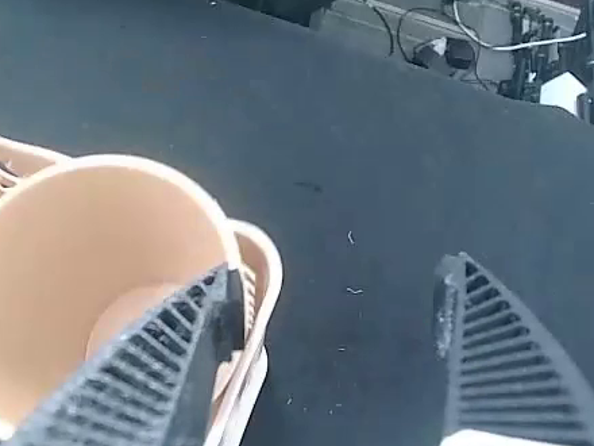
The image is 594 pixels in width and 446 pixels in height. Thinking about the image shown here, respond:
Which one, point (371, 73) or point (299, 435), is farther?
point (371, 73)

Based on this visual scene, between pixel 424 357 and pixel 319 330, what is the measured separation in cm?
6.0

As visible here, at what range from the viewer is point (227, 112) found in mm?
404

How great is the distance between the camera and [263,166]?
38.8 cm

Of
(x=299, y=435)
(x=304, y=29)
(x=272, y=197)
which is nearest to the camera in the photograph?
(x=299, y=435)

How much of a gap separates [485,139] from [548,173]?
0.05 metres

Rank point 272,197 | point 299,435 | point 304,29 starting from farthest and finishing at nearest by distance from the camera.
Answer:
point 304,29
point 272,197
point 299,435

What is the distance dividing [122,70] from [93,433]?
359mm

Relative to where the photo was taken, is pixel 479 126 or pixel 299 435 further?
pixel 479 126

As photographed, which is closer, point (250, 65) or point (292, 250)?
point (292, 250)

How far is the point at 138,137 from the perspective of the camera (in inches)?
15.15

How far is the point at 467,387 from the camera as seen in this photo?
0.09 meters

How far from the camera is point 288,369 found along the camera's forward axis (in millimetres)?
330

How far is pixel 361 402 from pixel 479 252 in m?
0.12

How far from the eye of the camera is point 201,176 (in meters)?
0.38

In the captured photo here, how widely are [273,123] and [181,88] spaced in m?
0.07

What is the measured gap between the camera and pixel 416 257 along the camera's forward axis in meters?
0.37

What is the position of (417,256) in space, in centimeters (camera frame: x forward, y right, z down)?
(37.3, 7.3, 2.0)

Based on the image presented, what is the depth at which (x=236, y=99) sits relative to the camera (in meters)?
0.41

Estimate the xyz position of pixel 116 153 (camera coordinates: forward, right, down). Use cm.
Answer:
(37.7, -11.2, -4.3)

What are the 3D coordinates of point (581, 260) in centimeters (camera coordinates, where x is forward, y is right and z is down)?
(38.9, 17.7, 2.3)

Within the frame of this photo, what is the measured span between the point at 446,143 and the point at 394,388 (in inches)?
6.70

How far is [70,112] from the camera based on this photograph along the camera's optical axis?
38.5 centimetres
